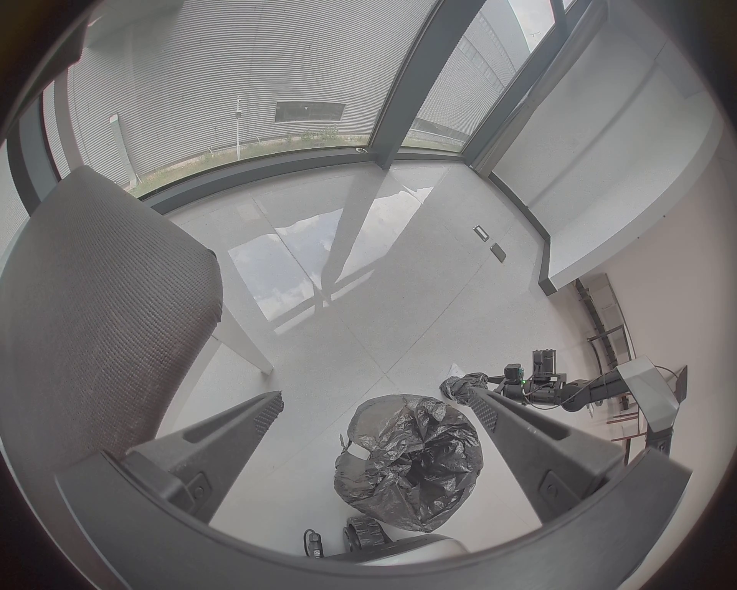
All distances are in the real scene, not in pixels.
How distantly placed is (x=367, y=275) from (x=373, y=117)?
924mm

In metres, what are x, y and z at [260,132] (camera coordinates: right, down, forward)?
(-0.422, -0.644, 0.581)

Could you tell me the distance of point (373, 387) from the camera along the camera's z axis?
1.708ft

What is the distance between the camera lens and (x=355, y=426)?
0.955 ft

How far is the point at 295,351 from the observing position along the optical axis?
492 mm

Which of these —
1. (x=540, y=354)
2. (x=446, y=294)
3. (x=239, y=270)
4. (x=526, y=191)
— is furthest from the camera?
(x=526, y=191)

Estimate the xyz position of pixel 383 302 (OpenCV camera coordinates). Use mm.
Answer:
(50, 21, 655)

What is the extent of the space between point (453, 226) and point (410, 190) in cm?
32.3

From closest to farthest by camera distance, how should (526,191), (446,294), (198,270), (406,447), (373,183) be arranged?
(198,270) < (406,447) < (446,294) < (373,183) < (526,191)

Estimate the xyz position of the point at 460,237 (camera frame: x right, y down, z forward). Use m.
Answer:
(0.518, -0.330, 1.028)

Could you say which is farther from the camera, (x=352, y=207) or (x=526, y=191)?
(x=526, y=191)

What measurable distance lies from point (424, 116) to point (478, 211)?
79.3 cm

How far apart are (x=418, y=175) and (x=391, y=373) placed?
1258mm

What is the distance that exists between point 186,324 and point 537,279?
6.037 ft

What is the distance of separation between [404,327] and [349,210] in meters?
0.527

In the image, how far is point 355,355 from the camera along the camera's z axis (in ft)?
1.788

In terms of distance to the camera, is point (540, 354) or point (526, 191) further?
point (526, 191)

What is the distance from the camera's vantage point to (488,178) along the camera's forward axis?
1.986m

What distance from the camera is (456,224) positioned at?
1073mm

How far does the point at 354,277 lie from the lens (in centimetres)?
65.7

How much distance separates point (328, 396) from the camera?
0.471m

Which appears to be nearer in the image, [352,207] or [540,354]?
[540,354]

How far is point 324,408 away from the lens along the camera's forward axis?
455 millimetres
